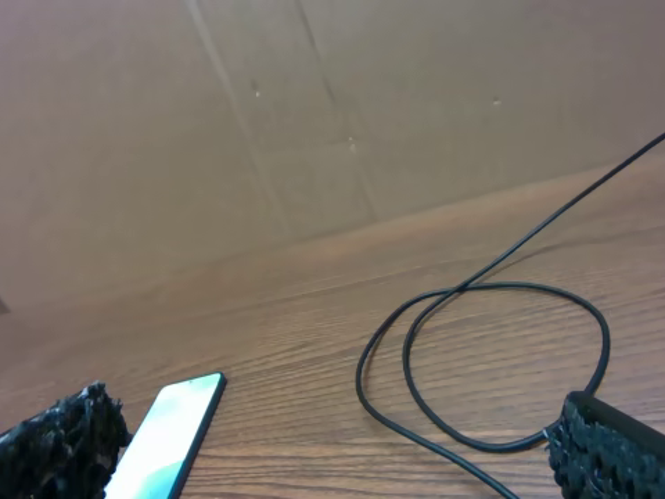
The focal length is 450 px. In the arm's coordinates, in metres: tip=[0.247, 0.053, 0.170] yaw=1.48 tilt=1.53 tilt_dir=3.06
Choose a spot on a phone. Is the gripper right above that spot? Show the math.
Phone: at (150, 473)
Spot straight below the gripper: below the picture
Gap right in the picture ≈ -0.231 m
Gap up in the picture ≈ 0.167 m
Picture right, in the arm's axes = (cos(yaw), sin(yaw)) = (cos(1.48), sin(1.48)) = (0.091, 0.996)
Picture up, in the arm's axes = (-sin(yaw), cos(yaw)) = (-0.996, 0.091)
Move = gap right × picture right + gap up × picture up = -0.231 × (0.091, 0.996) + 0.167 × (-0.996, 0.091) = (-0.187, -0.215) m
Goal = tip + move = (0.247, 0.053) + (-0.187, -0.215) = (0.060, -0.162) m
Distance to move = √((-0.187)² + (-0.215)²) = 0.285 m
Lined up (within 0.02 m)? 0.285 ≥ 0.02, so no
